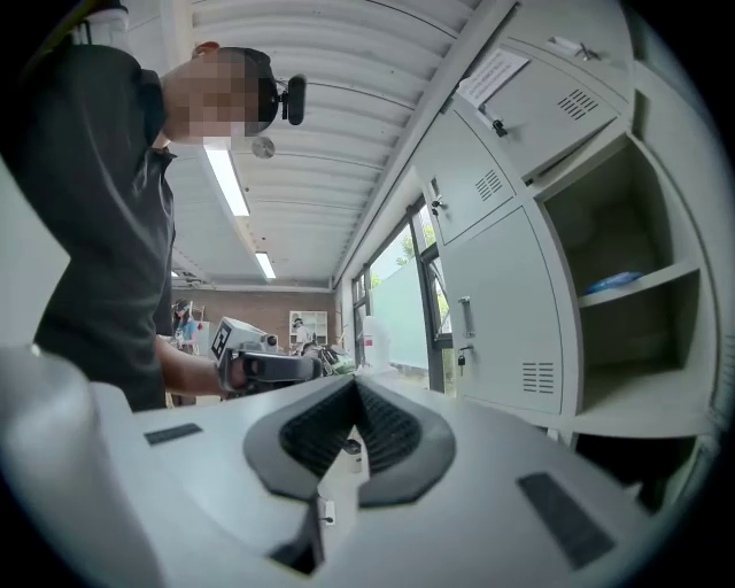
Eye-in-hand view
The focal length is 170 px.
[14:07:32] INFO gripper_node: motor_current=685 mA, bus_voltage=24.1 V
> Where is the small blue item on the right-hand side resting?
It is on a shelf inside the open compartment of the locker unit.
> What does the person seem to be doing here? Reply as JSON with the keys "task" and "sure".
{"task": "holding or operating a hand-held gripper device", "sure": false}
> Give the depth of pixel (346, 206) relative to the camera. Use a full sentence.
Pixel (346, 206) appears at a camera distance of 2.4 m.
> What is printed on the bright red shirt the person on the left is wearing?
The shirt is dark, not red.
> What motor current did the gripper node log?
The gripper node logged a motor current of 685 mA.
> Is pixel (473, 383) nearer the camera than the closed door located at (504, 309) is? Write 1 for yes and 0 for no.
0
